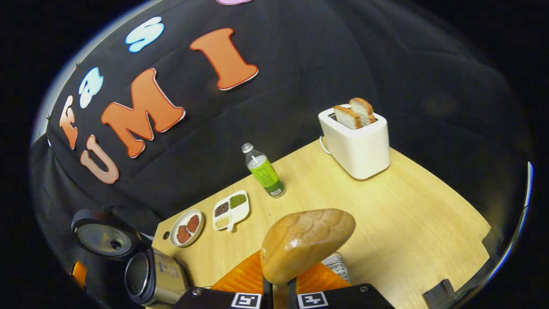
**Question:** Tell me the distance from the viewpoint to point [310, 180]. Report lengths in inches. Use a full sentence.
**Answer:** The distance between the lens and point [310, 180] is 20.3 in.

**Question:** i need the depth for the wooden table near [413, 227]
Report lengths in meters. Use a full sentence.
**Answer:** Looking through the camera, the wooden table near [413, 227] is about 0.224 m away.

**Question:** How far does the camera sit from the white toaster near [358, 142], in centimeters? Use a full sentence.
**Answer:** The white toaster near [358, 142] sits 34.3 cm from the camera.

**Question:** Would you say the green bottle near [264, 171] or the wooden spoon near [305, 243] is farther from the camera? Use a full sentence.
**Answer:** Comparing how far the green bottle near [264, 171] and the wooden spoon near [305, 243] are from the camera, the farther is the green bottle.

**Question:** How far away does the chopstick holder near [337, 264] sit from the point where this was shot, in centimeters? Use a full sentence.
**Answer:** The z-distance from the camera to the chopstick holder near [337, 264] is 22.3 cm.

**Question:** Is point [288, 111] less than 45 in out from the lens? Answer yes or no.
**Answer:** Yes

